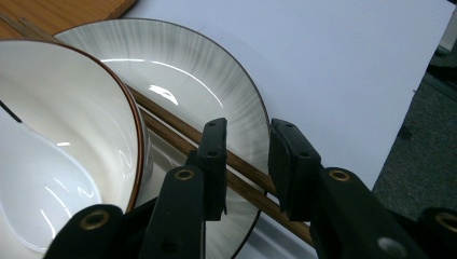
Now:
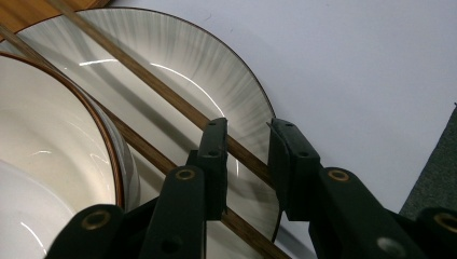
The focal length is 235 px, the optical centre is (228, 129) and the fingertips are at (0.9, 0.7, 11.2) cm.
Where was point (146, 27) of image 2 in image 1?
[150, 33]
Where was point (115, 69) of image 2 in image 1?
[124, 68]
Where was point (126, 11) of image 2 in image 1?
[134, 21]
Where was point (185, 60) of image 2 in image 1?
[184, 59]
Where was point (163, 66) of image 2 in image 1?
[165, 64]
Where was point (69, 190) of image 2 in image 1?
[95, 176]
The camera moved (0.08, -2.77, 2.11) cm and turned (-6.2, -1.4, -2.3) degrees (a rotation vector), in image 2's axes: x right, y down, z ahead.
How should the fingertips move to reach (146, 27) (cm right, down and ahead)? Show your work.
In image 1: (150, 33)
Lens distortion: small
With the camera's turn undone = (150, 33) rotated by (6.2, 1.4, 2.3) degrees = (157, 0)
Shift in y = 0 - 27 = -27 px
Pixels from centre = 0 - 129 = -129 px
Depth = (focal length * move down - pixels from centre * move ahead) / shift = (235 * (-2.77) - (-129) * 2.11) / (-27) = (-650.95 - (-272.19)) / (-27) = -378.76 / (-27) = 14.0 cm
Right of the camera = (x - centre x) * depth / focal length = (146 - 228) * 14.0 / 235 = -4.9 cm
Down from the camera = (y - centre y) * depth / focal length = (27 - 129) * 14.0 / 235 = -6.1 cm
From the fingertips = (right, down, depth) - fingertips = (-4.9, -6.1, 14.0) - (0.9, 0.7, 11.2) = (-5.8, -6.8, 2.8) cm
Between the fingers? no
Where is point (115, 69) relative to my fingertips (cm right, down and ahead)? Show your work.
In image 1: (124, 68)
Lens distortion: small
With the camera's turn undone = (124, 68) rotated by (6.2, 1.4, 2.3) degrees = (130, 37)
Shift in y = 37 - 69 = -32 px
Pixels from centre = 37 - 129 = -92 px
Depth = (focal length * move down - pixels from centre * move ahead) / shift = (235 * (-2.77) - (-92) * 2.11) / (-32) = (-650.95 - (-194.12)) / (-32) = -456.83 / (-32) = 14.3 cm
Right of the camera = (x - centre x) * depth / focal length = (115 - 228) * 14.3 / 235 = -6.9 cm
Down from the camera = (y - centre y) * depth / focal length = (69 - 129) * 14.3 / 235 = -3.7 cm
From the fingertips = (right, down, depth) - fingertips = (-6.9, -3.7, 14.3) - (0.9, 0.7, 11.2) = (-7.8, -4.4, 3.1) cm
Between the fingers? no
